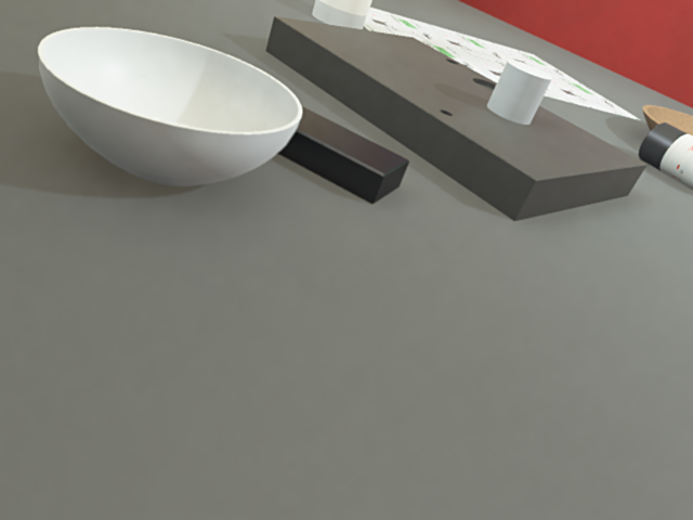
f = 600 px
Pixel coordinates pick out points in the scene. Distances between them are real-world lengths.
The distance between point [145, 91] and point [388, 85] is 0.143 metres.
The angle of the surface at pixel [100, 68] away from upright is 31 degrees.
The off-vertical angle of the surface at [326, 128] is 90 degrees.
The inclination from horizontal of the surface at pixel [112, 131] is 72 degrees.
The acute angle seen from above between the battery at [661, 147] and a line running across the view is 57 degrees.
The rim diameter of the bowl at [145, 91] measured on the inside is 0.087 metres.
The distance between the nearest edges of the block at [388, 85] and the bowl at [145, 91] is 0.102 metres.
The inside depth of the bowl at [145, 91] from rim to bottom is 0.028 metres.
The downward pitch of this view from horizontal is 30 degrees.
